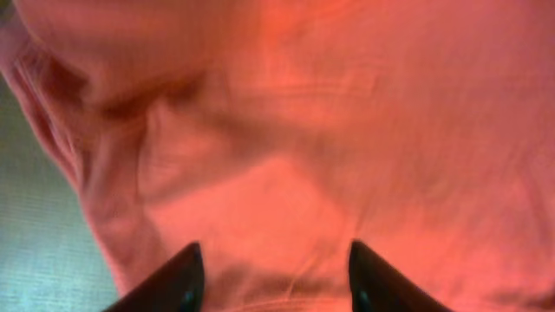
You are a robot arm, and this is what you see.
Where is the T-shirt located at column 269, row 129 vertically relative to where my hand is pointing, in the wrist camera image? Answer in a sentence.
The vertical component of the T-shirt located at column 269, row 129's offset from the gripper axis, in the wrist image, is 1.8 cm up.
sideways offset the T-shirt located at column 269, row 129 vs gripper
Answer in a sentence.
Laterally, the T-shirt located at column 269, row 129 lies away from the gripper tips by 0.4 cm left.
Still short of the T-shirt located at column 269, row 129 after the jaws advance 3.2 cm straight ahead? (Y/N)
Y.
